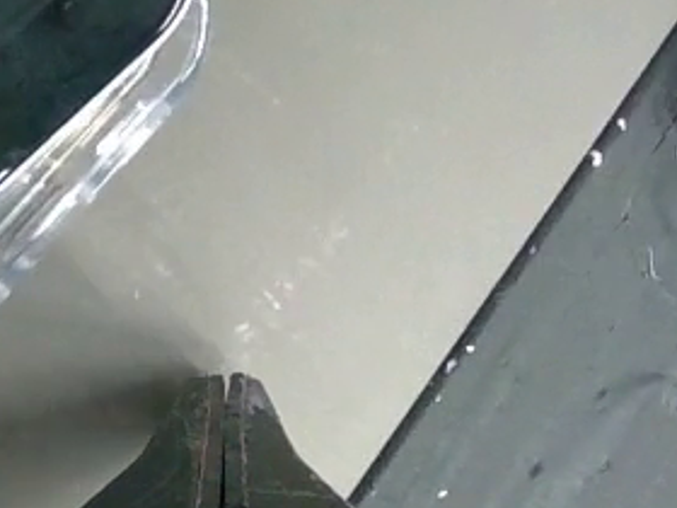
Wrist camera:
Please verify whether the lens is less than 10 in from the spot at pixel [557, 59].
Yes.
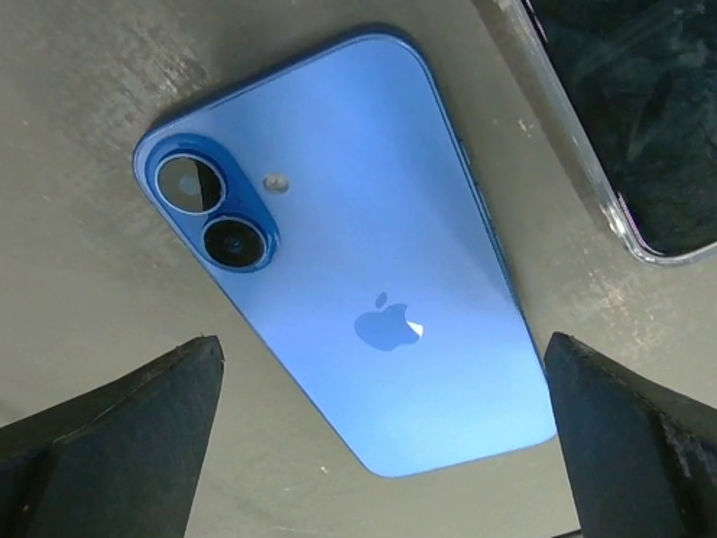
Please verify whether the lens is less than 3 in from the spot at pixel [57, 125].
No.
